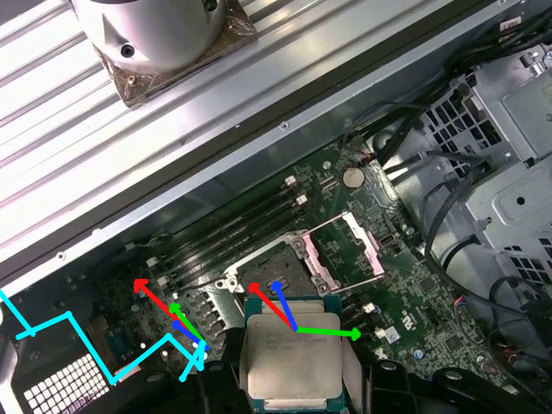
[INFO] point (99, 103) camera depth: 36.6 cm
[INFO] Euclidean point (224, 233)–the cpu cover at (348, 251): 11.9 cm
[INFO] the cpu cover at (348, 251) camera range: 32.5 cm
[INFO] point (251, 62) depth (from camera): 36.5 cm
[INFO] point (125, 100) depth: 35.6 cm
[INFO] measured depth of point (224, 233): 32.7 cm
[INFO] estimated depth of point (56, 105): 36.7 cm
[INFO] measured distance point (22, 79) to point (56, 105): 5.0 cm
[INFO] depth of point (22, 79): 37.1 cm
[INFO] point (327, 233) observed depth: 32.7 cm
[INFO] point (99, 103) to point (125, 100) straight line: 3.4 cm
